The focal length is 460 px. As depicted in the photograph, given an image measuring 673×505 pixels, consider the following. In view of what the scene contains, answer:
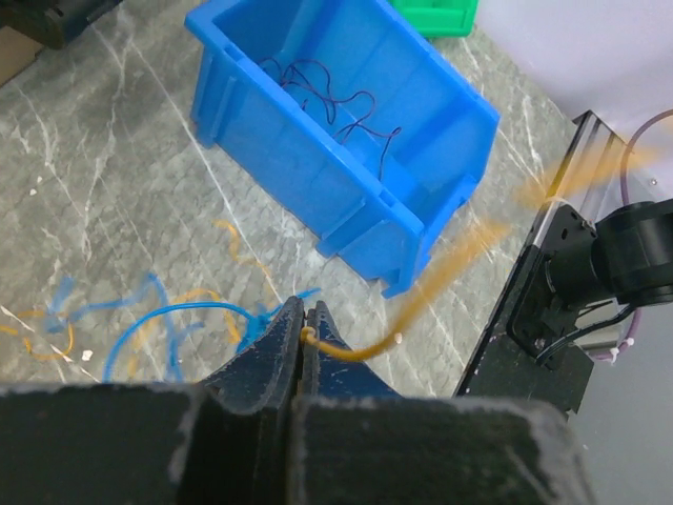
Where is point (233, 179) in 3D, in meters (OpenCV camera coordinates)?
(-0.087, -0.062, 0.383)

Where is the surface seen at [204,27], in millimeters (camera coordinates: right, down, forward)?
(-83, -140, 281)

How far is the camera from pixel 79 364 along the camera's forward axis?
0.963ft

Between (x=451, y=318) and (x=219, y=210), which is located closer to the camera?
(x=219, y=210)

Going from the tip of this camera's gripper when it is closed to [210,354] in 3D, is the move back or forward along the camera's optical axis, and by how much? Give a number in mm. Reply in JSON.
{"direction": "forward", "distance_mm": 182}

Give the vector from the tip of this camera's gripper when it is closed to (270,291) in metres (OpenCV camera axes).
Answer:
(-0.044, 0.013, 0.217)

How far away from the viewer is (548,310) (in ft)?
1.54

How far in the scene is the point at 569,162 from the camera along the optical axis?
58.9cm

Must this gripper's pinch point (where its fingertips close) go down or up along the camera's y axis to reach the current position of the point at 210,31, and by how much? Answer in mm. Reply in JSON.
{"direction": "up", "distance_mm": 157}

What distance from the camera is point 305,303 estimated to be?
0.38 metres

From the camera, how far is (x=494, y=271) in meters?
0.48

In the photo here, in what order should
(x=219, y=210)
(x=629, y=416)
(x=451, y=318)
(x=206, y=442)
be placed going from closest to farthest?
(x=206, y=442)
(x=219, y=210)
(x=451, y=318)
(x=629, y=416)

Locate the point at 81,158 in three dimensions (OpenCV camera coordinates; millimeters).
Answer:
(-191, -71, 335)

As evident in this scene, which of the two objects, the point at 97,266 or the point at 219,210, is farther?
the point at 219,210

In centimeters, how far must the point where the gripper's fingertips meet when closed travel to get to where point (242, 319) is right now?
21.3

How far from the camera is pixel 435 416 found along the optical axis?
0.03 metres

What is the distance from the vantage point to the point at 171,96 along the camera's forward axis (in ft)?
1.25

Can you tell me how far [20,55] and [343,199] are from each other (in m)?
0.25

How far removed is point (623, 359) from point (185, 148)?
1.684 feet

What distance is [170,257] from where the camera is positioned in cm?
34.0

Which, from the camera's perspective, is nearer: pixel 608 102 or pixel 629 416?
pixel 629 416

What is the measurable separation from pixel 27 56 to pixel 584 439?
0.59 metres

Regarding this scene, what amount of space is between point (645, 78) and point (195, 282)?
1.994 ft

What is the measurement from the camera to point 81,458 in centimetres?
3.1

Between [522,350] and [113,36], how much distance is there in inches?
18.58

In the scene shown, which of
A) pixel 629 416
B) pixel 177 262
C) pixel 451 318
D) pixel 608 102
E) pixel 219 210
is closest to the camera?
pixel 177 262

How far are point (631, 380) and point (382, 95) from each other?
16.44 inches
